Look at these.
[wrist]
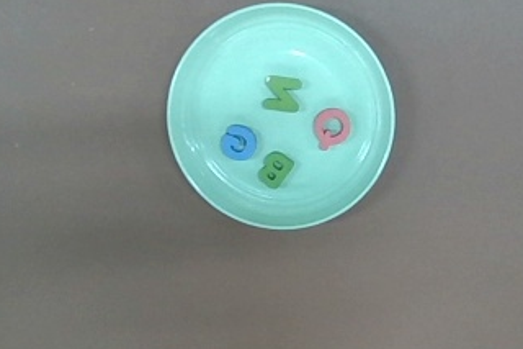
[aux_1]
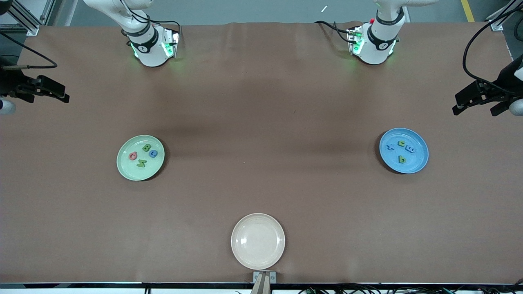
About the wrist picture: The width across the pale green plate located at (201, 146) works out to 198 millimetres.
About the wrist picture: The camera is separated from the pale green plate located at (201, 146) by 576 millimetres.
